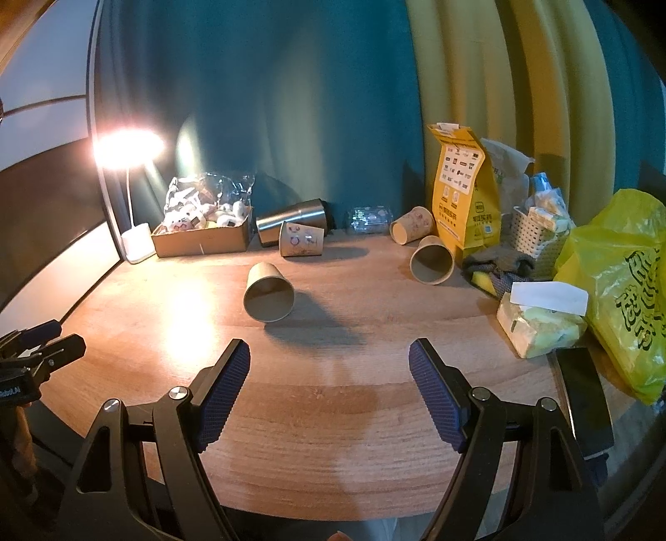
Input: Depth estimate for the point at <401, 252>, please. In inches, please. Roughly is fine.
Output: 20
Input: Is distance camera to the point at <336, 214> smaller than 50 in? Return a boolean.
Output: true
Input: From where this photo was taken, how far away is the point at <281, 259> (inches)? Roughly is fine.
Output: 20
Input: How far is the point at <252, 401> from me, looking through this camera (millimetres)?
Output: 246
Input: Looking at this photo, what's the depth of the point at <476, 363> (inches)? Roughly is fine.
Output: 10
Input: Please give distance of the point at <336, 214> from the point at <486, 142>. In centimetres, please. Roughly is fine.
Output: 39
